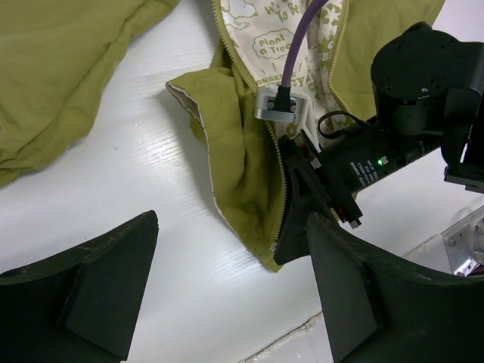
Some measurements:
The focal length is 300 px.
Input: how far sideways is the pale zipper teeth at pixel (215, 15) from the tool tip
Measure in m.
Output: 0.022 to the left
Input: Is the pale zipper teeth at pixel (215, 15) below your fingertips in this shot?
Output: no
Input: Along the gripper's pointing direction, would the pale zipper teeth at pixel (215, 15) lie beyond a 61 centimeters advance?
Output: no
